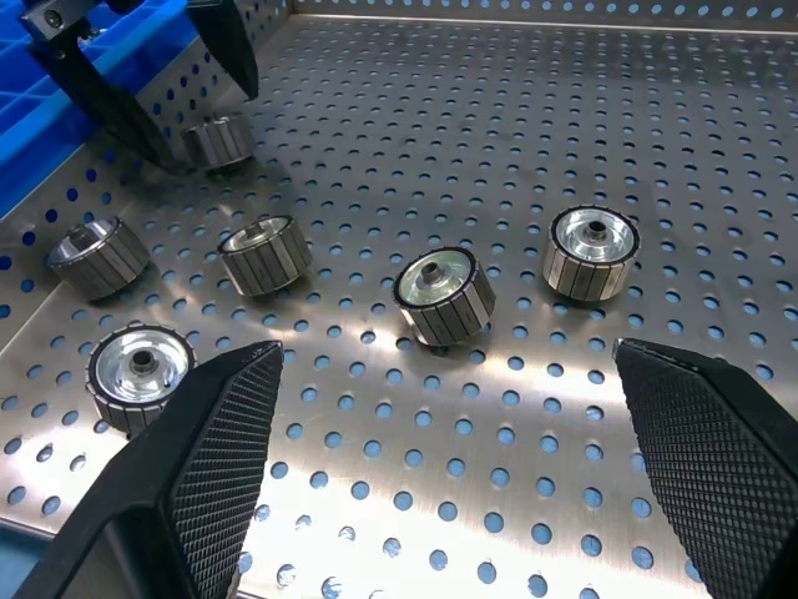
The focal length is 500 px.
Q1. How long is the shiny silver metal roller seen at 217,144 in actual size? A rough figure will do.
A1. Around 4 cm

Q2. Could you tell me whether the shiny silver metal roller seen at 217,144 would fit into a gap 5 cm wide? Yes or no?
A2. Yes

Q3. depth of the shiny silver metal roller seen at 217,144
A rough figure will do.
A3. Around 30 cm

